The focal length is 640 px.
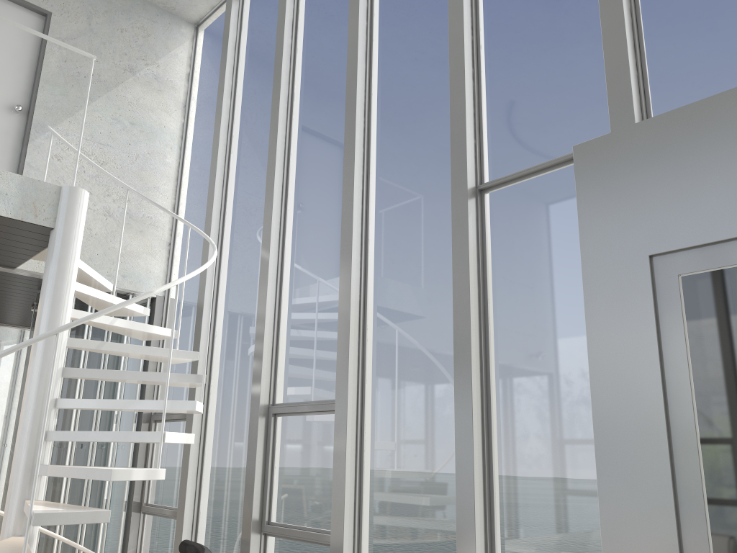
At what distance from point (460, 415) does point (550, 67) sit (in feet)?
6.04

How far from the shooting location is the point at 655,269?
259 cm

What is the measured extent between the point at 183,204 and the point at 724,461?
5.17m

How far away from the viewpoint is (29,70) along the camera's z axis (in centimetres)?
561

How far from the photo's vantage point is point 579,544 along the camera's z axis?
2686 mm

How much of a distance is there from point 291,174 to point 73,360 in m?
2.57

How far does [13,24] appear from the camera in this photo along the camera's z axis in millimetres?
4311

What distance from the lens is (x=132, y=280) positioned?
19.1ft

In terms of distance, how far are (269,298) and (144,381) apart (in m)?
1.02

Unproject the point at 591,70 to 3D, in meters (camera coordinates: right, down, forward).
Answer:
(1.09, -1.01, 3.11)

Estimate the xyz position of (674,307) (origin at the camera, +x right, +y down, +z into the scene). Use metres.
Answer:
(1.20, 0.12, 2.50)

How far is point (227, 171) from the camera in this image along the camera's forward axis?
567 cm

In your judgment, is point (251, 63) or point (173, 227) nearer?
point (251, 63)

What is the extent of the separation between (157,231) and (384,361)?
3292mm

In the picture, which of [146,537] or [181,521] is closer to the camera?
[181,521]

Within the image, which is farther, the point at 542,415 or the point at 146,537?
the point at 146,537

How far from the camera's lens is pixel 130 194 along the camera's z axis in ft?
19.6

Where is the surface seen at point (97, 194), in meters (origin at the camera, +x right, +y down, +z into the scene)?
(-2.45, -0.74, 5.76)

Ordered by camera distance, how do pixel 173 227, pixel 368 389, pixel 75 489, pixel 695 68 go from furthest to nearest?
pixel 173 227 → pixel 75 489 → pixel 368 389 → pixel 695 68

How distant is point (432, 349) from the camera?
3499 millimetres

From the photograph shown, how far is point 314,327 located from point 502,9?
2281 mm

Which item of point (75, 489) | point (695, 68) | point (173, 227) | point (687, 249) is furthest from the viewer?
point (173, 227)

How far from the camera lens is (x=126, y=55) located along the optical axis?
6.21 metres
